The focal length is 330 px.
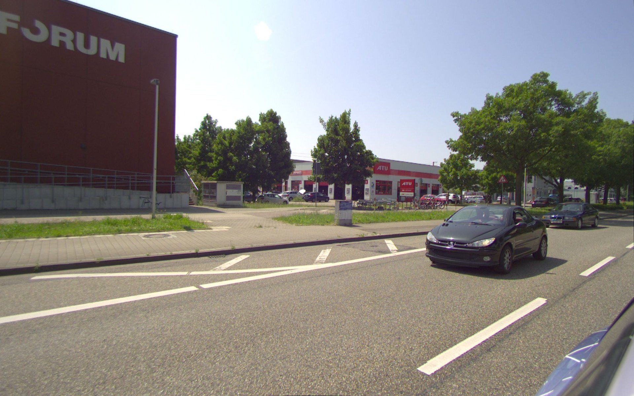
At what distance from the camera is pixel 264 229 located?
39.9 feet

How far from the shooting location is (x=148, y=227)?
1097 centimetres

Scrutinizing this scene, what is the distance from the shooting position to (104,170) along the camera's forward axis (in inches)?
837

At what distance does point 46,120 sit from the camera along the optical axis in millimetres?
19341

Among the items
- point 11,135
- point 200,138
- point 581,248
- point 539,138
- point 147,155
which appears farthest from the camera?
point 200,138

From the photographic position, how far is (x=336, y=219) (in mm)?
14767

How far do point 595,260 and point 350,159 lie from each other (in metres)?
24.5

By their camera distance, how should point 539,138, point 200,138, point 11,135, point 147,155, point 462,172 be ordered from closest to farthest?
point 11,135, point 147,155, point 539,138, point 200,138, point 462,172

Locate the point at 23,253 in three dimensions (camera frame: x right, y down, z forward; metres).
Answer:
(-6.42, 1.27, 7.28)

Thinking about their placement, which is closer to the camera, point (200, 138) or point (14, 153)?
point (14, 153)

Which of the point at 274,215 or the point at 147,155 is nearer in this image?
the point at 274,215

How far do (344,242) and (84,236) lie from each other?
25.9 ft

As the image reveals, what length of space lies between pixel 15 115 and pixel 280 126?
20.3m

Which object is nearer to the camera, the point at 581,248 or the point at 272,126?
the point at 581,248

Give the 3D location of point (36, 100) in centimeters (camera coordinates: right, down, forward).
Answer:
(-1600, -523, 1900)

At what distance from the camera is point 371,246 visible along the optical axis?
10312mm

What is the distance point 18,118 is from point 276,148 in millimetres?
18729

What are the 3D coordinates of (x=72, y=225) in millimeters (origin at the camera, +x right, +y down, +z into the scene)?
(-7966, 987, 10885)

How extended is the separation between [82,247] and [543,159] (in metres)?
33.3

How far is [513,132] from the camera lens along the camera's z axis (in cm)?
2259

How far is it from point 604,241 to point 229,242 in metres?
12.8

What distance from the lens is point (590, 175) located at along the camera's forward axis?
121 feet

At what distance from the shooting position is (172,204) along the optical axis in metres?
20.9
